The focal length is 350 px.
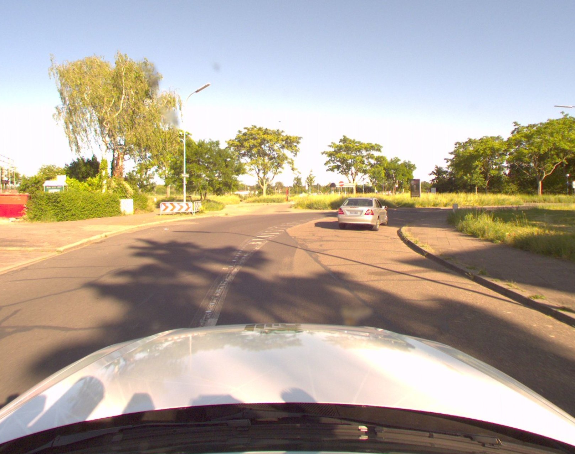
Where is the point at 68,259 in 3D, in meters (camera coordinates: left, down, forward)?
(5.54, 0.81, 8.51)

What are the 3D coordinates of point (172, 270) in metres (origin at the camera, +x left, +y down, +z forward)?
(2.35, 0.86, 6.99)

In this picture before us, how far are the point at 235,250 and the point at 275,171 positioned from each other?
149 feet

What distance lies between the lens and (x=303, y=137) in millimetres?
51331

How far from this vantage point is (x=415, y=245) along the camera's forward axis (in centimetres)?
1085

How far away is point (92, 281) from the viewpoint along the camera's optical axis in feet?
20.3

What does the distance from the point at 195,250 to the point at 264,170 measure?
45.7 meters

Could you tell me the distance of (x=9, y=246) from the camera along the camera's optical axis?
10086 millimetres

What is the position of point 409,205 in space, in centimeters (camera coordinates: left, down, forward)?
(-1249, -237, 3661)

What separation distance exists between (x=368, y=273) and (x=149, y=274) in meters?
4.24

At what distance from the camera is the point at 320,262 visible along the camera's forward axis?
7.92 meters

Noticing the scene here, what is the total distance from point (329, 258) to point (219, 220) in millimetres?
12166

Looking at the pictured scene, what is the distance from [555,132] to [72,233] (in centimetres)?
5868

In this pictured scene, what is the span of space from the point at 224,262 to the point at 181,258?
48.2 inches

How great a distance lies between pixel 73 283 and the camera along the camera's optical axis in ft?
20.2

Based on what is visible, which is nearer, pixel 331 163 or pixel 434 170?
pixel 331 163

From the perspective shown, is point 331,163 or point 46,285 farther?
point 331,163

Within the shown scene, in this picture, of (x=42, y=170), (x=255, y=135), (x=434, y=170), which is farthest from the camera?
(x=434, y=170)

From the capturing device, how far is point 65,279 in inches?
249

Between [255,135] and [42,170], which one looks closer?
[42,170]

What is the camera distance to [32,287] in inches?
232

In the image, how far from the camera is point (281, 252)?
9221 mm

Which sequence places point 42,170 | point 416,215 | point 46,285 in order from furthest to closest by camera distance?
point 42,170 > point 416,215 > point 46,285
